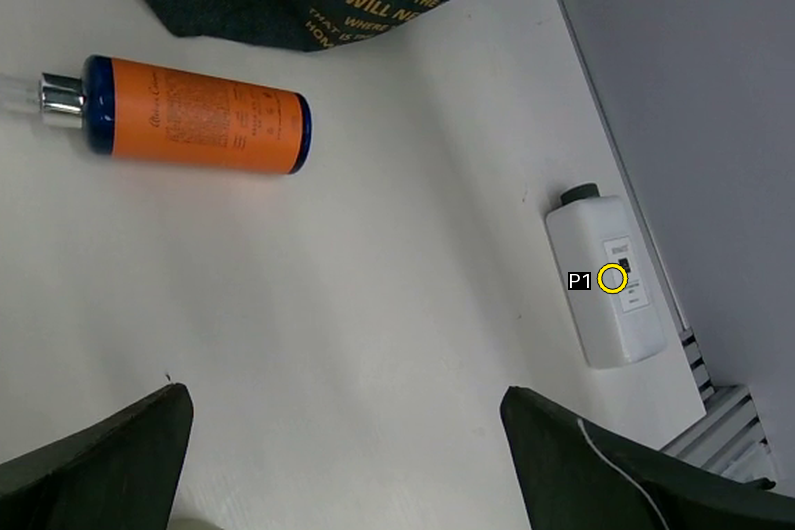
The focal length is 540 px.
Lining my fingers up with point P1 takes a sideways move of 23.9 centimetres to the right.
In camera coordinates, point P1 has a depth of 50.5 centimetres.
